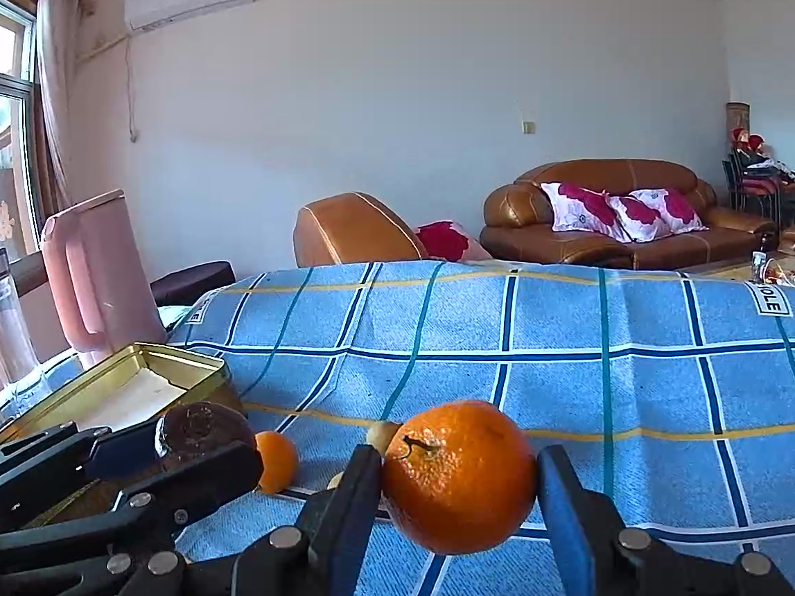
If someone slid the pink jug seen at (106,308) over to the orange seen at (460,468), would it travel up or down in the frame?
Down
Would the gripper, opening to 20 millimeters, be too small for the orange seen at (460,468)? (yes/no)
Yes
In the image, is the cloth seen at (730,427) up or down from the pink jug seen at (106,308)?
Down
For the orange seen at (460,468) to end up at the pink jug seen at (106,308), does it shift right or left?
Left
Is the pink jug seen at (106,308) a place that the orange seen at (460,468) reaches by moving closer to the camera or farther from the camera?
Farther
